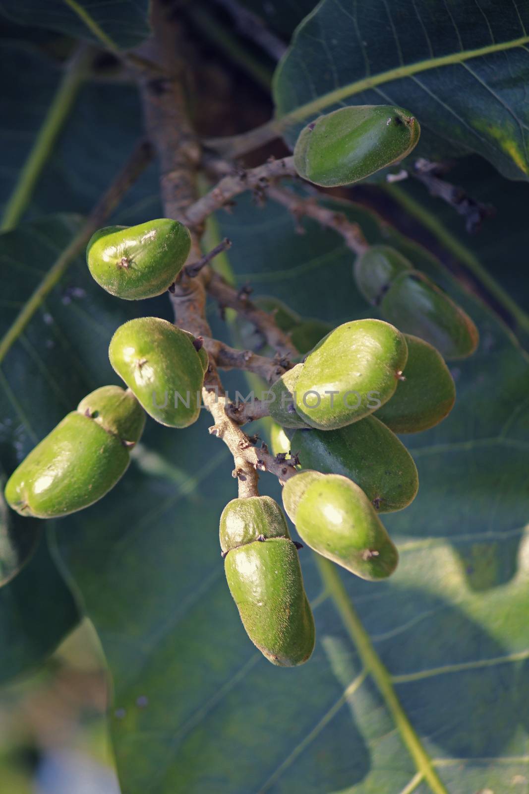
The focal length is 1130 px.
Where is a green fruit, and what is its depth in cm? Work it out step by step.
Location: (267, 580)
Opposite edges: (242, 499), (291, 666)
Apparent span = sqrt((291 - 242)^2 + (666 - 499)^2) = 174 px
True span ≈ 3.1 cm
Depth = focal length * true span / apparent span = 1130 * 3.1 / 174 = 20.1 cm
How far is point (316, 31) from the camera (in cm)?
26.8
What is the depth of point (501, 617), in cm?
29.7
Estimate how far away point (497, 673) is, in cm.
29.6
